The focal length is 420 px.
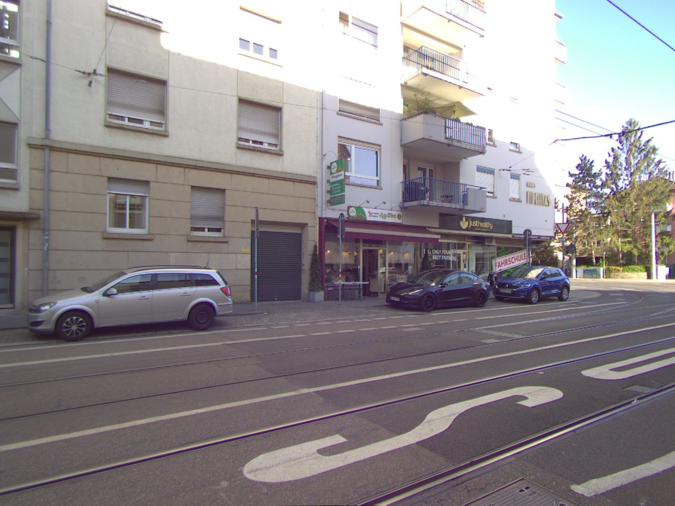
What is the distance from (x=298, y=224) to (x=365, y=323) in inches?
275

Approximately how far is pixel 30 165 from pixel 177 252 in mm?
4545

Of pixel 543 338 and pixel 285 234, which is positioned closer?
pixel 543 338

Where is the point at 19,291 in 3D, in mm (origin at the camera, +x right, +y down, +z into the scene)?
(-8743, 1009, 11324)

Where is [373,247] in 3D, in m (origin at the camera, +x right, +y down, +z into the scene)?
(2.02, -0.27, 23.02)

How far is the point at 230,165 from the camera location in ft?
47.8

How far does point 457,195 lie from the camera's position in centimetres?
2153

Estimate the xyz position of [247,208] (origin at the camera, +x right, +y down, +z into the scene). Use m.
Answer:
(-3.28, -1.56, 15.04)

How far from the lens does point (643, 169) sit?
51440mm

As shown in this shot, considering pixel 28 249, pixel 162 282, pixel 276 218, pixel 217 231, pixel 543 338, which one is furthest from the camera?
pixel 276 218

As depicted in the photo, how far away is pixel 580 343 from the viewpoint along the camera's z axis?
7713 millimetres

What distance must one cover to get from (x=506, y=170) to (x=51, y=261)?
22008mm

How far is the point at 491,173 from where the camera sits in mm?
23223

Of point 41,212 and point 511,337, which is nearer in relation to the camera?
point 511,337

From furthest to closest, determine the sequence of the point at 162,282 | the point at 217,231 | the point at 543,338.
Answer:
the point at 217,231
the point at 162,282
the point at 543,338

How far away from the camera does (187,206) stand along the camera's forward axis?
13.9m

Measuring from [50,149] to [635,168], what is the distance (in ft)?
217

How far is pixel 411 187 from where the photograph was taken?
18.4 m

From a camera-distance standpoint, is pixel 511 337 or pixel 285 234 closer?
pixel 511 337

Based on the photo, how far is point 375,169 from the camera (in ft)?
61.2

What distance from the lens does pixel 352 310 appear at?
13664mm

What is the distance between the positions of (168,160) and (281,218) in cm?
440

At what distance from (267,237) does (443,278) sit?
293 inches
